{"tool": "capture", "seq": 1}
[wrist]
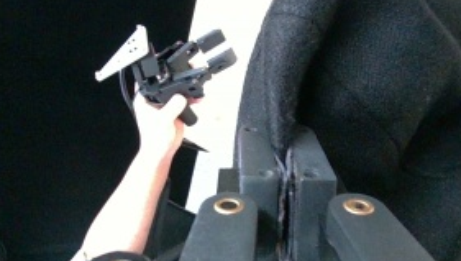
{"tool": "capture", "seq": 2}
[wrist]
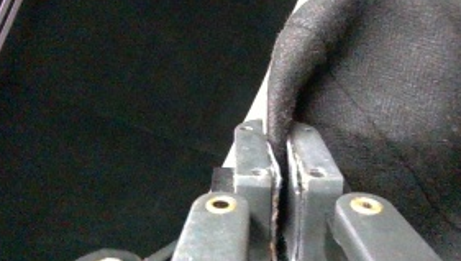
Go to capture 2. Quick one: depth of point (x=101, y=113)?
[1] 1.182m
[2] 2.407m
1
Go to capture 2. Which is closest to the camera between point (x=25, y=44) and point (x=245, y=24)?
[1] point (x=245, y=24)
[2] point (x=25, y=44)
2
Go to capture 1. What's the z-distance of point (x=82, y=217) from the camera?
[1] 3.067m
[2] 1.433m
2
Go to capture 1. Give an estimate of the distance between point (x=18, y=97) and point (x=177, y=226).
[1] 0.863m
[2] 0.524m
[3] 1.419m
1
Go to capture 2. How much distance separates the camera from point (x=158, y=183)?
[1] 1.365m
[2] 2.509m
1
